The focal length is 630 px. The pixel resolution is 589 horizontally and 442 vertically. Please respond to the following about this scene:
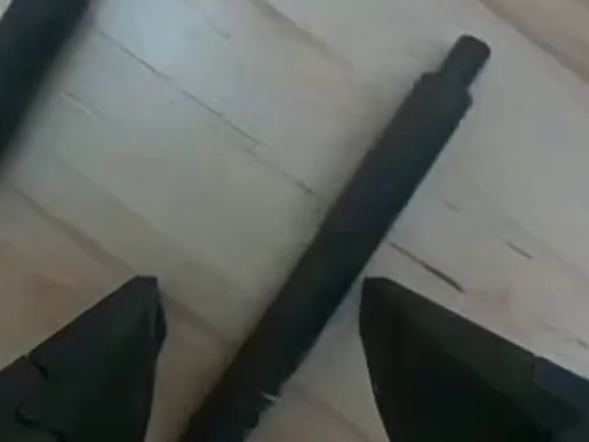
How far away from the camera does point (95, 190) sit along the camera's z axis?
0.103 m

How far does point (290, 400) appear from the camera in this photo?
0.111 metres

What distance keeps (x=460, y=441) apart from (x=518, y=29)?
2.91 inches

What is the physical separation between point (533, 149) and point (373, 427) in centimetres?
5.7

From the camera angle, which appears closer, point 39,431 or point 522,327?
point 39,431

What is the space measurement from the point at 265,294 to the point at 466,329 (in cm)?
3.5

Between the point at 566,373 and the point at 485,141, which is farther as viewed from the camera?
the point at 485,141

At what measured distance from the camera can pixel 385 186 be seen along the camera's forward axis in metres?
0.109

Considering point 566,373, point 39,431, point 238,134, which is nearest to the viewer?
point 39,431

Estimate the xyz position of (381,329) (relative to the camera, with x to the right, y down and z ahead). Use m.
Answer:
(0.013, 0.016, 0.099)

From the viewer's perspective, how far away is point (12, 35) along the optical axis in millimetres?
93

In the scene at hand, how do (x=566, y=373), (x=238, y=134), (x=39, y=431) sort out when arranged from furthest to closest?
(x=238, y=134)
(x=566, y=373)
(x=39, y=431)

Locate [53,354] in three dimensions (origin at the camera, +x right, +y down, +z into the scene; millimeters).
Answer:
(-29, 16, 72)

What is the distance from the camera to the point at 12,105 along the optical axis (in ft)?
0.312

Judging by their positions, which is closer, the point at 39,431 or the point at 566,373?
the point at 39,431

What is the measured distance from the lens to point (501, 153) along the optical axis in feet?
0.385

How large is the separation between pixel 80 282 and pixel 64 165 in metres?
0.020

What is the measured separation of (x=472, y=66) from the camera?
0.371ft

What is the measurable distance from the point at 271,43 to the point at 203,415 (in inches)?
2.56

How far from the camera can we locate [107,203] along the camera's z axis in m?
0.104

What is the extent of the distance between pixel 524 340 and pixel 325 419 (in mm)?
38

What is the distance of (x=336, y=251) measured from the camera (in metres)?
0.108

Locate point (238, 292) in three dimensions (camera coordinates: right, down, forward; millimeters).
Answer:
(-10, 12, 109)
